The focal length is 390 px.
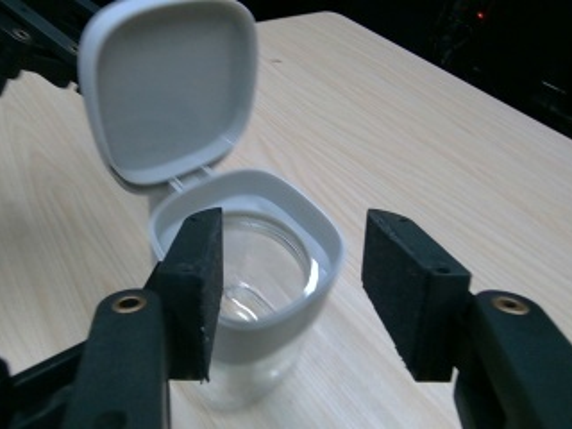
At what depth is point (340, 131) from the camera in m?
0.415

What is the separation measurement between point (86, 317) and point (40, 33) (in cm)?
16.0

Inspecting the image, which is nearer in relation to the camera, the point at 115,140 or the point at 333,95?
the point at 115,140

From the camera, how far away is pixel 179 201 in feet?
0.573

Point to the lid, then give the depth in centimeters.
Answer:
(167, 88), 16.3 centimeters

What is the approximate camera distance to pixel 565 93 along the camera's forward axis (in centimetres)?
164.2

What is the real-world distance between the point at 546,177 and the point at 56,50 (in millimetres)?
455

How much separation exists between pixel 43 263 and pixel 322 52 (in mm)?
444

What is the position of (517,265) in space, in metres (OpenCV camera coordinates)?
(0.187, 0.041, 0.326)

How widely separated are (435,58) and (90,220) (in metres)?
2.021

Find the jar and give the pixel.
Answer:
(249, 269)

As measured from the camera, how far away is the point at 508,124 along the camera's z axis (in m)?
0.490

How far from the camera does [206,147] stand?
0.189 metres

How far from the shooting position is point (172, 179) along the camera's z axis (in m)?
0.182

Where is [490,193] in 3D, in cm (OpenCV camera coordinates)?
(19.6, -2.0, 38.6)

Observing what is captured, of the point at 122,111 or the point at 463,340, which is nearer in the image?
the point at 463,340

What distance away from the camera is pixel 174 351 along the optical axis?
2.93 inches

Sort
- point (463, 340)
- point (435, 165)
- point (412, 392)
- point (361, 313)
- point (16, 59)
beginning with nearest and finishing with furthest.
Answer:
1. point (463, 340)
2. point (16, 59)
3. point (412, 392)
4. point (361, 313)
5. point (435, 165)

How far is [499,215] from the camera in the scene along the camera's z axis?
0.366 m
